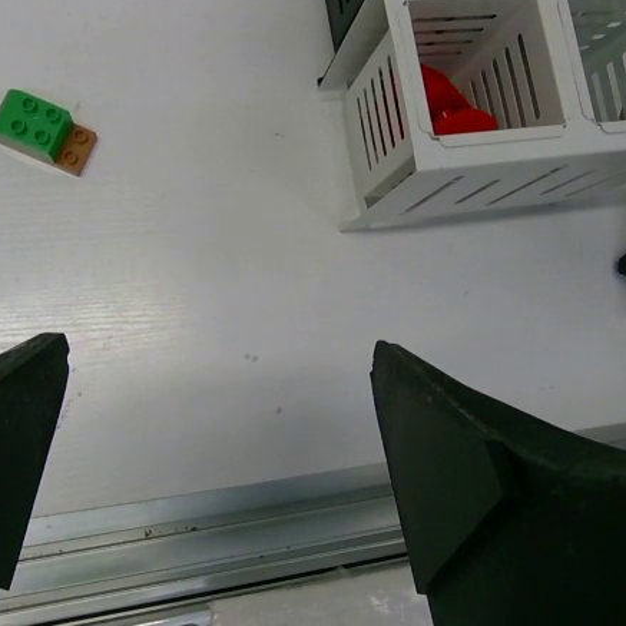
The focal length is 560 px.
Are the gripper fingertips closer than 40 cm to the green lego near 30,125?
Yes
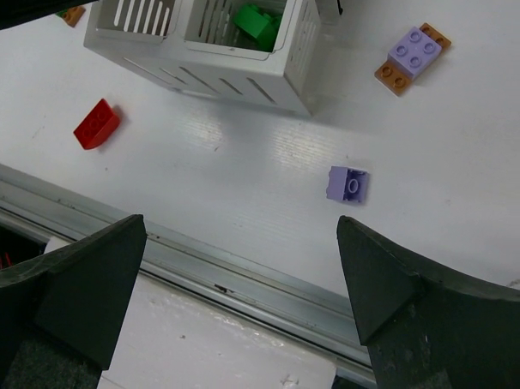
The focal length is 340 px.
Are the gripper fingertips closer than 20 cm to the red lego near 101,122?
No
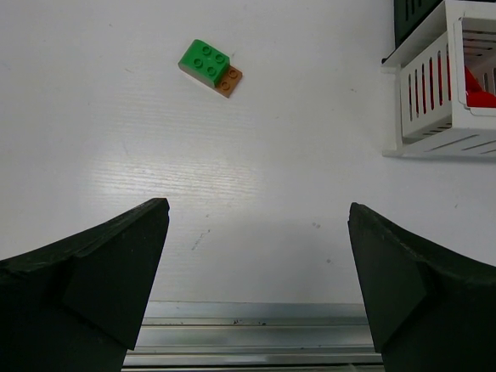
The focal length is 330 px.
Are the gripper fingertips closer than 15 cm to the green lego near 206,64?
No
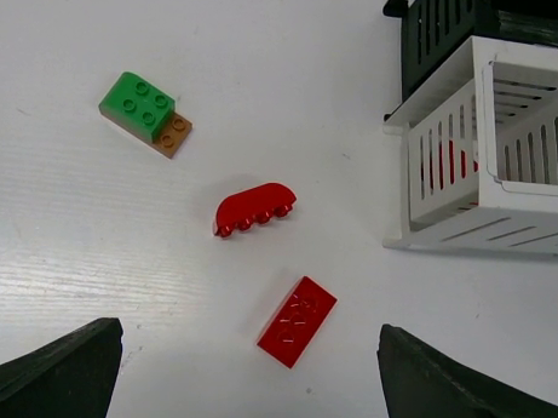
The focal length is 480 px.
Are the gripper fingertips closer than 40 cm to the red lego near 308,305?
Yes
